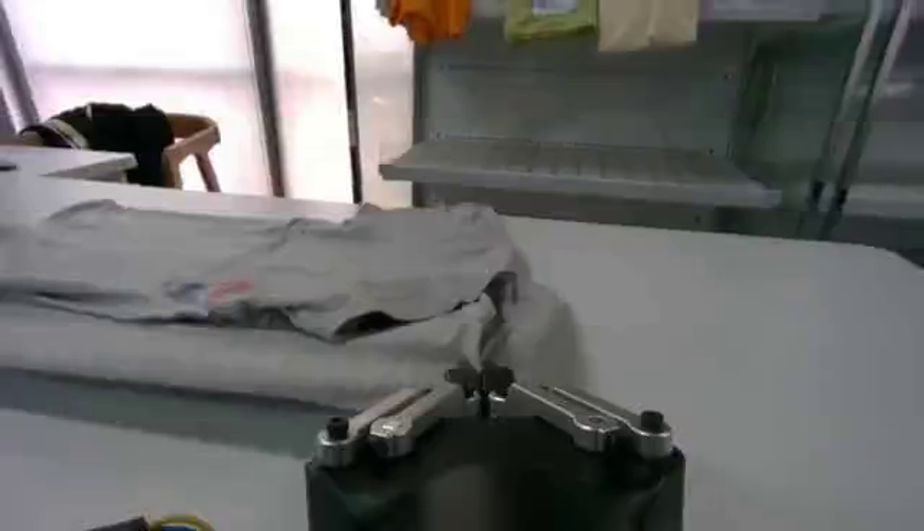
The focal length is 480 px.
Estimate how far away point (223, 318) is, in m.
0.345
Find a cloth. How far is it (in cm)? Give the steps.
Location: (643, 25)
Endpoints: (599, 25), (696, 25)
Apparent size = 696 − 599 = 97 px
Real size ≈ 18.4 cm
Distance = focal length × real size / apparent size = 480 × 18.4 / 97 = 91.1 cm
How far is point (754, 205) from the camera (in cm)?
101.9
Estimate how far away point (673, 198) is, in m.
1.046
